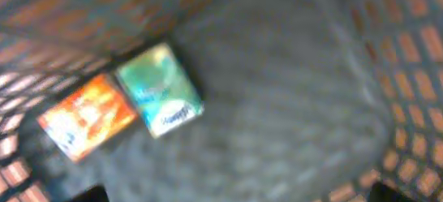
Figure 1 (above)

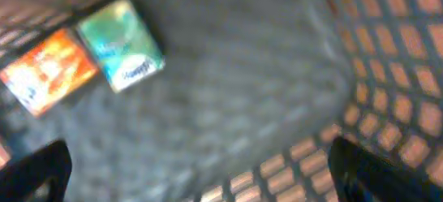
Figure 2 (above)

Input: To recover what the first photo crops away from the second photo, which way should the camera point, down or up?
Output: Down.
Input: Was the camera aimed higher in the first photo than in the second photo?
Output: Yes.
